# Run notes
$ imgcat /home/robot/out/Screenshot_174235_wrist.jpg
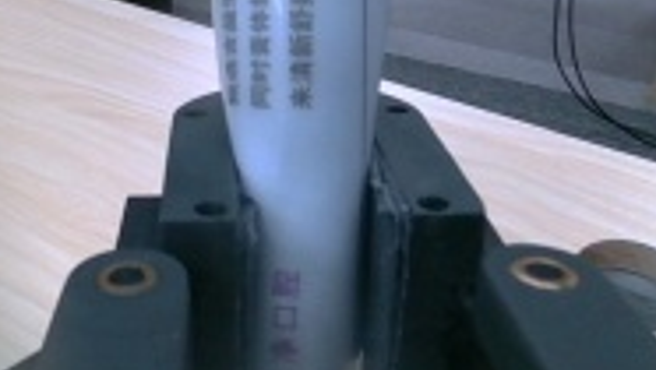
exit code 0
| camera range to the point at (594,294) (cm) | 7.3 |
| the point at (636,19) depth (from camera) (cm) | 147.3 |
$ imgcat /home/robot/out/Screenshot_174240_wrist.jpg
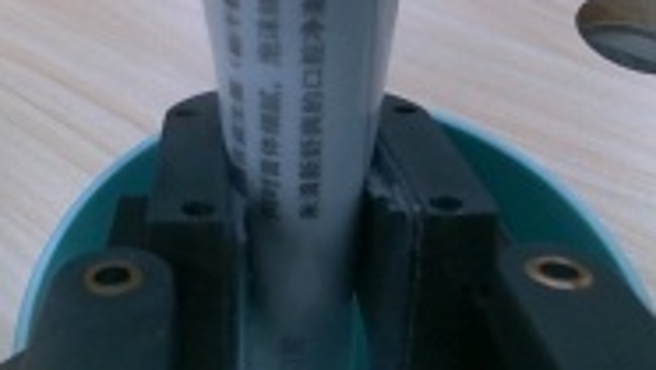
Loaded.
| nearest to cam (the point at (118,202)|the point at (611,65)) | point at (118,202) |
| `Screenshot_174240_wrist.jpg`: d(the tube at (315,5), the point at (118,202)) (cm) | 3.6 |
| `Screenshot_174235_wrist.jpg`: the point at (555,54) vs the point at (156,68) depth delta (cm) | 112.0 |
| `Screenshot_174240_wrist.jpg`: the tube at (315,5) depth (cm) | 7.3 |
